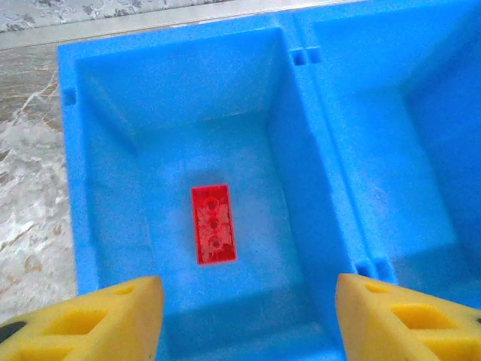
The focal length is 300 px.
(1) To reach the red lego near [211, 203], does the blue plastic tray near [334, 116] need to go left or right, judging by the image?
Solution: left
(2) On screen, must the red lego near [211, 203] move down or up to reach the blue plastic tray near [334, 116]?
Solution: up
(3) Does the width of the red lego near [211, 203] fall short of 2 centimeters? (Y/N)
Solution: N
